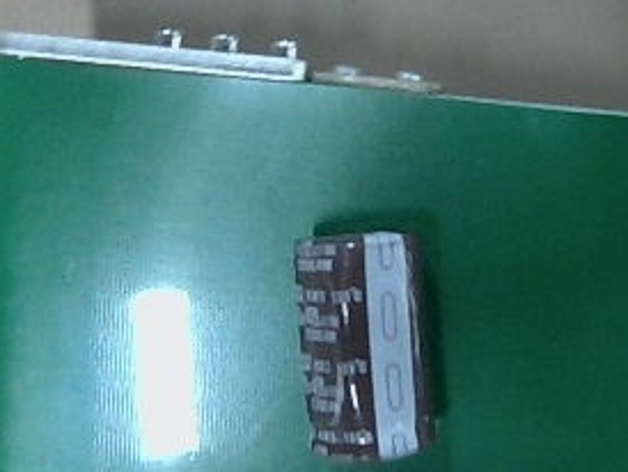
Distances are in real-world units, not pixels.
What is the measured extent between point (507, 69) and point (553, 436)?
12.1cm

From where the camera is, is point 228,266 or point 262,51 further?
point 262,51

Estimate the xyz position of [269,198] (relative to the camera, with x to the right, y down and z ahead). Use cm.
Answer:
(-1.1, -1.0, 27.3)

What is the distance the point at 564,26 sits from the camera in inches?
12.92

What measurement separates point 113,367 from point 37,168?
0.175 feet

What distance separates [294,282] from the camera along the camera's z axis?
273mm

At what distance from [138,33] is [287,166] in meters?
0.10

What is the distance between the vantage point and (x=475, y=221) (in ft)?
0.88

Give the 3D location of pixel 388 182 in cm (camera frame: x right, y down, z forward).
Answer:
(1.9, -1.4, 27.0)

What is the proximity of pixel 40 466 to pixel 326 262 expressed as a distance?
0.09 meters

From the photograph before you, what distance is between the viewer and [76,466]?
0.925 feet

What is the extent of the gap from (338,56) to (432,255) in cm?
9.2

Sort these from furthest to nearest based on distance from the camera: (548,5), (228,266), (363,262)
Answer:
(548,5) > (228,266) > (363,262)

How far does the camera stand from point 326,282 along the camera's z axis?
0.843ft

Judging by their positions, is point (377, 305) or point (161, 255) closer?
point (377, 305)

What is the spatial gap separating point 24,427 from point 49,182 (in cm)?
6.3

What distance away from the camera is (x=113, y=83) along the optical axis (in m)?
0.27

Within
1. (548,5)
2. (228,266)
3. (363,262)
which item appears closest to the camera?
(363,262)

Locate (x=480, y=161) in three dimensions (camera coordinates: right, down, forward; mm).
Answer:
(42, -19, 267)

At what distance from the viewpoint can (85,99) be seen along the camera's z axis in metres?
0.27

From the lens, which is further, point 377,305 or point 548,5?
point 548,5

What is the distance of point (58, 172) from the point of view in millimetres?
277

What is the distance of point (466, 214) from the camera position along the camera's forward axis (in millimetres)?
269
